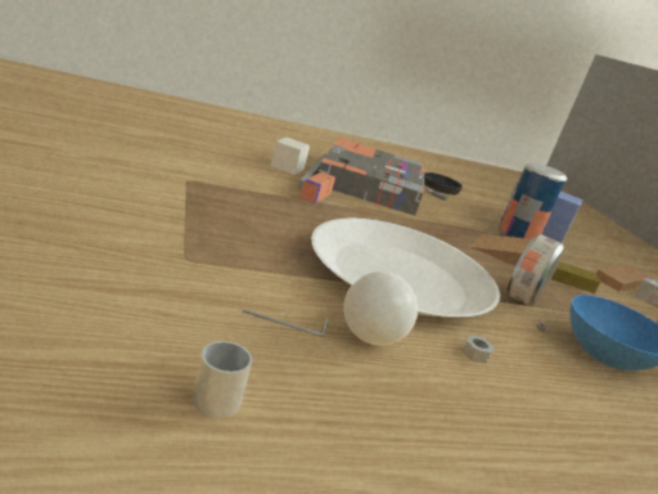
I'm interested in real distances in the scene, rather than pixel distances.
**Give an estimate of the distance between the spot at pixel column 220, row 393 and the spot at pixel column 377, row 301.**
About 0.167 metres.

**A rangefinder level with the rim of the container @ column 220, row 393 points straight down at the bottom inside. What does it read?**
About 0.034 metres.

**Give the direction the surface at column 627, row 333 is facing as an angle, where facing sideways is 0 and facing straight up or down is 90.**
About 38°.

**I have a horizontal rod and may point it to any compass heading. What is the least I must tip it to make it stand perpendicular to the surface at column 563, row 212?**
About 0°.

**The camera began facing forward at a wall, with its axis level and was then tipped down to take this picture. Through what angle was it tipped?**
About 24°.

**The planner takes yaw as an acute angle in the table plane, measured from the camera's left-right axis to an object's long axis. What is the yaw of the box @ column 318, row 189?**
About 68°.

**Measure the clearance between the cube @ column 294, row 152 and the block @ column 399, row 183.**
About 0.032 metres.

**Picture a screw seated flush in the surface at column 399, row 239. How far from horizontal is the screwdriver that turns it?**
About 58°.

